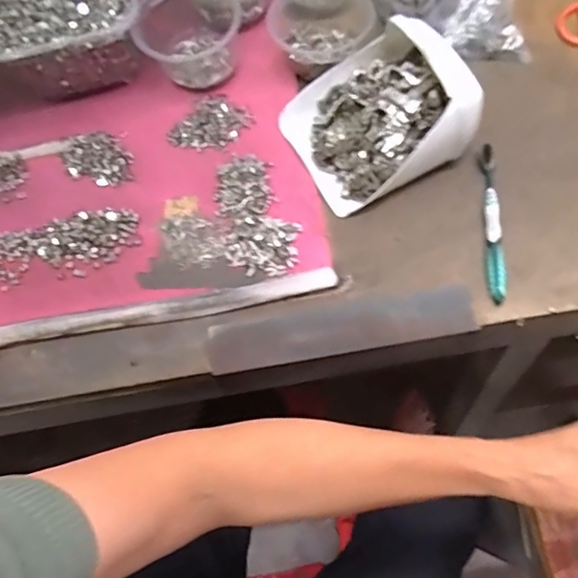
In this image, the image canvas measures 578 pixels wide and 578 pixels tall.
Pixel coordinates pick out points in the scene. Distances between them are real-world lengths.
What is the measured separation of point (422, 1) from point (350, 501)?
0.534 m

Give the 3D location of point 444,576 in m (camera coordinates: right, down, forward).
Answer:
(0.165, 0.307, 0.502)

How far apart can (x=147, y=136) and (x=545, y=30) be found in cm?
48.7

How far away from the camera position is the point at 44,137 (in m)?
0.649

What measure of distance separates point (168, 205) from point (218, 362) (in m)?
0.180

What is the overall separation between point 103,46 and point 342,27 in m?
0.283

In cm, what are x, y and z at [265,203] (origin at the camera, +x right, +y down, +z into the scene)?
(-1.9, -8.2, 55.6)

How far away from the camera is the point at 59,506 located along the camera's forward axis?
0.905 feet

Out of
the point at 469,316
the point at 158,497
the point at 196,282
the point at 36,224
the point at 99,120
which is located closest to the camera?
the point at 158,497

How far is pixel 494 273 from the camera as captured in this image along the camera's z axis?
485 mm

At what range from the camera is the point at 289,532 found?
105.7cm

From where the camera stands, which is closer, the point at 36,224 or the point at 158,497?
the point at 158,497

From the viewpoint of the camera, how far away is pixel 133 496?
31.2cm

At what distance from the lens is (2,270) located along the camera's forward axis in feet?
1.816

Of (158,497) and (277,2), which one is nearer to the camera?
(158,497)

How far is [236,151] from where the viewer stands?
23.50 inches

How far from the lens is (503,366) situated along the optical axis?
59.0 cm

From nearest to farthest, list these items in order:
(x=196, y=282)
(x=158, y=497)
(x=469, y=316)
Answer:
(x=158, y=497) → (x=469, y=316) → (x=196, y=282)

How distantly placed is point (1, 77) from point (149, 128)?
0.620 ft

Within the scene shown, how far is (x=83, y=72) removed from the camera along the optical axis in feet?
2.089

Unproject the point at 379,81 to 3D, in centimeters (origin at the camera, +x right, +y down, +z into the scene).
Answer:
(9.4, -20.1, 54.7)

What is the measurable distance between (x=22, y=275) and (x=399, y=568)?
480mm

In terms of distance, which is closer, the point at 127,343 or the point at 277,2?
the point at 127,343
